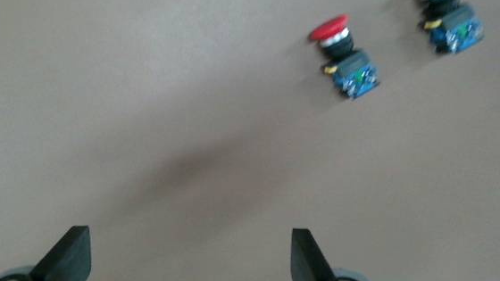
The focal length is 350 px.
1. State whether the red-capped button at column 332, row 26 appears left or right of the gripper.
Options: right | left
right
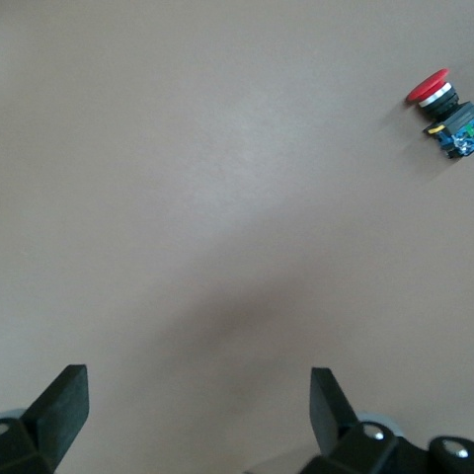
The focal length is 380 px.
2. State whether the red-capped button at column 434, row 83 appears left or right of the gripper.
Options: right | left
right
